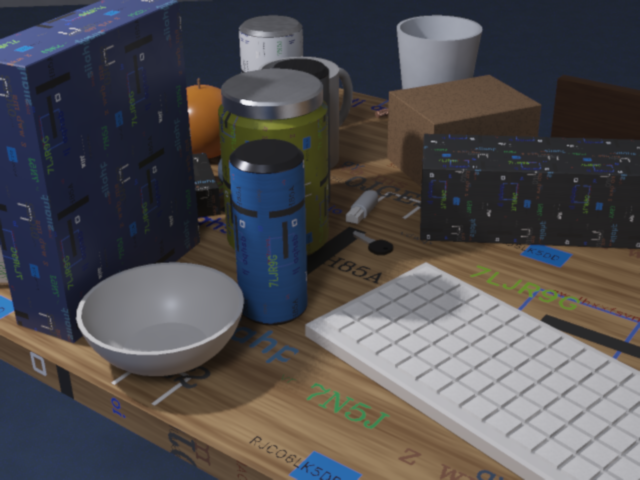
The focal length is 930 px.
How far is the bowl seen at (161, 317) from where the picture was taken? 0.705 m or so.
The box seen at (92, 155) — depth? Looks like 0.660 m.
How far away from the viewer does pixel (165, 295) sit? The depth is 0.710 m.
